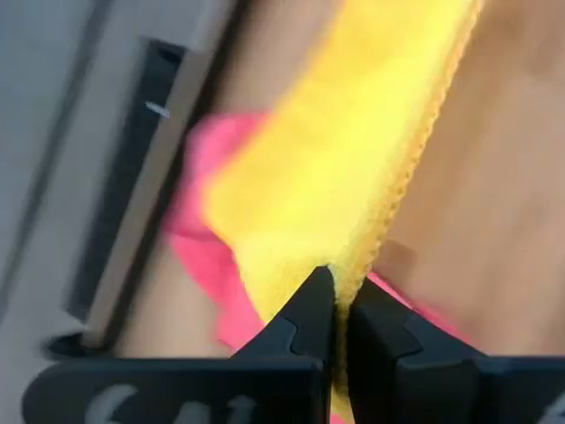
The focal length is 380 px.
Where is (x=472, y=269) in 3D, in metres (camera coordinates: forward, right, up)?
(0.268, 0.137, -0.041)

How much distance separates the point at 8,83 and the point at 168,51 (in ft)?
5.171

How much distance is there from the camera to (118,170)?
0.773 m

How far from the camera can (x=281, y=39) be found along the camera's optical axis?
1.111 ft

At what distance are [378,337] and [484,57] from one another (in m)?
0.279

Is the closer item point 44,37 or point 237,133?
point 237,133

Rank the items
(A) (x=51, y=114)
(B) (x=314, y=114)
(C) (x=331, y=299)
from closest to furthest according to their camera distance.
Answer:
(C) (x=331, y=299) < (B) (x=314, y=114) < (A) (x=51, y=114)

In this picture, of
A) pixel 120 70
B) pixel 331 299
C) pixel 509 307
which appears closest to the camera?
pixel 331 299

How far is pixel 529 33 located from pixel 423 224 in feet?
0.500

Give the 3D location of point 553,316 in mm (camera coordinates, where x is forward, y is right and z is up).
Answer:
(247, 182, -70)

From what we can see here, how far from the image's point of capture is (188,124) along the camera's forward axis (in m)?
0.356

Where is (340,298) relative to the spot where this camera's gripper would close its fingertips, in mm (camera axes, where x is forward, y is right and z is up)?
(-23, -1, 1)

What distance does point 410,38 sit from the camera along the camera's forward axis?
284mm

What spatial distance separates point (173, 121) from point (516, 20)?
11.45 inches

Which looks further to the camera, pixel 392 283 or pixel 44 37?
pixel 44 37

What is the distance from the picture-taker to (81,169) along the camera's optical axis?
5.306 ft

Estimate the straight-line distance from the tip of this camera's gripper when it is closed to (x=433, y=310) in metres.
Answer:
0.202

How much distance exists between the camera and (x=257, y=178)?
0.310 metres

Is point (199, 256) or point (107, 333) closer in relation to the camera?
point (199, 256)

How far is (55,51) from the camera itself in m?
1.710

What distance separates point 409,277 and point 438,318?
36mm

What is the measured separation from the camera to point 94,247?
0.792m

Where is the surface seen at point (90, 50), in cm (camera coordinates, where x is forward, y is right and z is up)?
(162.1, -80.7, 67.9)

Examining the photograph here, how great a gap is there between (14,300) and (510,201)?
2.094 meters

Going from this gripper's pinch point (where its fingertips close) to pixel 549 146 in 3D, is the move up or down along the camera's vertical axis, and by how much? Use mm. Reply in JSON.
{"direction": "up", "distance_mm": 65}

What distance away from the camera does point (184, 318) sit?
1.207 feet

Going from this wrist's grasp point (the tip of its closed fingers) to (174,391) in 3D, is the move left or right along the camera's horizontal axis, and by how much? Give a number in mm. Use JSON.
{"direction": "left", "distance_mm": 24}
